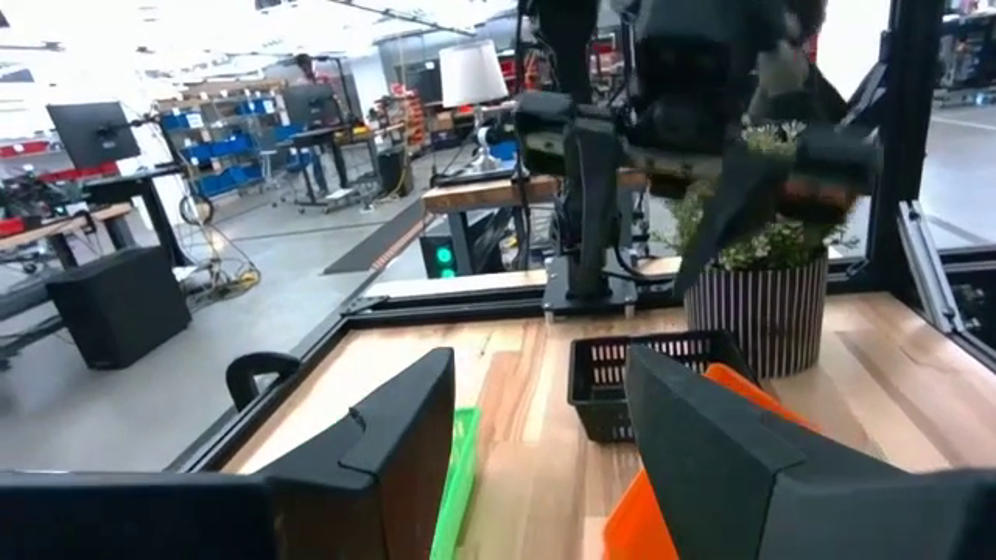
- A gripper heading camera-right to come level with the plant at <789, 241> halts here. Which error is this, overshot or stopped short?
= stopped short
- Suppose the plant at <789, 241> stays put and the gripper edges left from the camera's view. Does the gap between them shrink?
= no
- A card covers exactly one half of the image, left or right. Which half must it be if the part of the black basket at <701, 349> is showing?
= left
- Would a gripper entering from the left border of the photo reach the black basket at <701, 349> sooner than one entering from the right border?
= no
